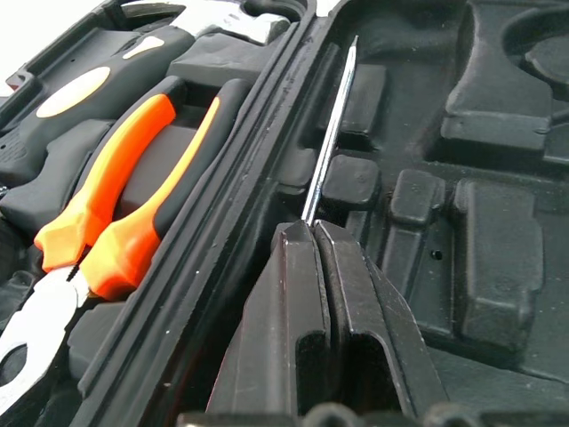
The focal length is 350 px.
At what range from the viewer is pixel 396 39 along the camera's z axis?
0.563 feet

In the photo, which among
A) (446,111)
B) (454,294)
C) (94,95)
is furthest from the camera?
(94,95)

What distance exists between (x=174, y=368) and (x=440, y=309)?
0.243 ft

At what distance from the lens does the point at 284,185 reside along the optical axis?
0.122m

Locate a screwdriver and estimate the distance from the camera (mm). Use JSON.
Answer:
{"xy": [330, 133], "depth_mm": 136}

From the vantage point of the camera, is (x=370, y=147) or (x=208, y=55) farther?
(x=208, y=55)

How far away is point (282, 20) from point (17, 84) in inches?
5.35

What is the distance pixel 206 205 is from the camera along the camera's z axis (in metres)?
0.110

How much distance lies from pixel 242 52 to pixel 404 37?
80mm

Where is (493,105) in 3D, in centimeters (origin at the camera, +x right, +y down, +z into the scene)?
(7.3, -3.9, 12.2)

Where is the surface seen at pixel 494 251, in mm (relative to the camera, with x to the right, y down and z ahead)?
(57, 10, 95)

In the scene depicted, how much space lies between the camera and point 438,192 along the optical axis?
10.9 cm

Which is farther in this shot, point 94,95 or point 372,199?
point 94,95

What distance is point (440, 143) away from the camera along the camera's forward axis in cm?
13.1

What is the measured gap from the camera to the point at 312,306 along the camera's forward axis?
2.43 inches

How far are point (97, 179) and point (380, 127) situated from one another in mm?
111

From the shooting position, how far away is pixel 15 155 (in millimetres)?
142

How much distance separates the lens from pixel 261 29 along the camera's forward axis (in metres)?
0.177
